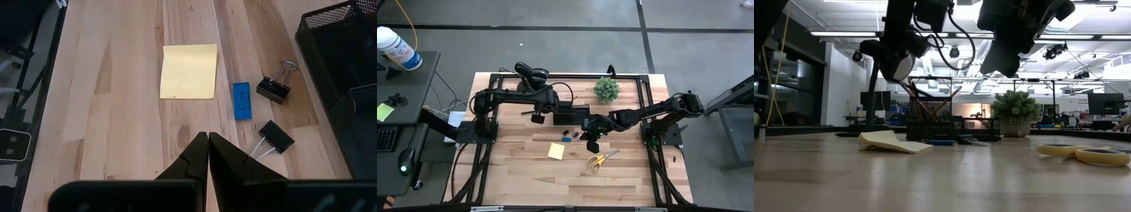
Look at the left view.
Q: i wonder if the small flat blue rectangular block at (x=241, y=100) is wider than 3cm
1. Yes
2. No
A: 2
Q: In this image, which is closer: the light wooden table at (x=118, y=118) or the small flat blue rectangular block at (x=241, y=100)?
1. the light wooden table
2. the small flat blue rectangular block
A: 2
